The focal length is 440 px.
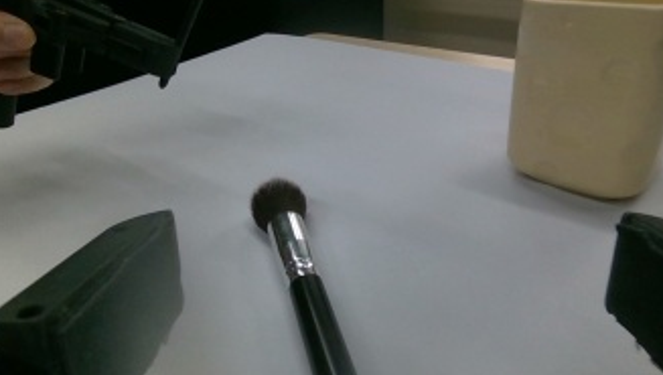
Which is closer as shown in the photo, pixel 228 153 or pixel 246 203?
pixel 246 203

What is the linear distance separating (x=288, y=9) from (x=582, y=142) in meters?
1.108

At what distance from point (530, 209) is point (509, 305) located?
0.252ft

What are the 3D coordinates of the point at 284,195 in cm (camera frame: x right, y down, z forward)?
(-2.7, 0.5, 25.6)

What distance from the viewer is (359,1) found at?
136.5 centimetres

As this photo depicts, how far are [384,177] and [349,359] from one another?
156 millimetres

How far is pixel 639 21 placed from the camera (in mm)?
193

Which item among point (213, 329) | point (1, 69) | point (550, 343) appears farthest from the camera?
point (1, 69)

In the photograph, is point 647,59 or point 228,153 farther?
point 228,153

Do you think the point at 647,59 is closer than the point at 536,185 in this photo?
Yes

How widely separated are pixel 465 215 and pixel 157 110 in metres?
0.357

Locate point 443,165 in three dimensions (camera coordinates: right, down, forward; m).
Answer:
(0.079, -0.016, 0.308)

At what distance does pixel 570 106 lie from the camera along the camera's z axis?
23.1 cm

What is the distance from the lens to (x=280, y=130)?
1.288 feet

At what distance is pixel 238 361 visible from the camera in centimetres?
19.4

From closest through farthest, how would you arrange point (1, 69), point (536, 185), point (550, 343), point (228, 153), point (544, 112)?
1. point (550, 343)
2. point (544, 112)
3. point (536, 185)
4. point (1, 69)
5. point (228, 153)

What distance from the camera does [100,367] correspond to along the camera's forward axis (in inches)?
2.56

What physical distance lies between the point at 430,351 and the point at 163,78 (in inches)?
9.55

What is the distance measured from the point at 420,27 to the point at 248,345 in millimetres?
1708

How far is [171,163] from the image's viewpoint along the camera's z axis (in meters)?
0.368

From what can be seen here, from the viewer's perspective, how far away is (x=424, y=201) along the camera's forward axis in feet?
0.904

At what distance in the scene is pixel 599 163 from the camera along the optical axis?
0.770 feet

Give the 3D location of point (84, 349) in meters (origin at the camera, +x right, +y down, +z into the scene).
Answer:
(-0.034, 0.022, 0.062)
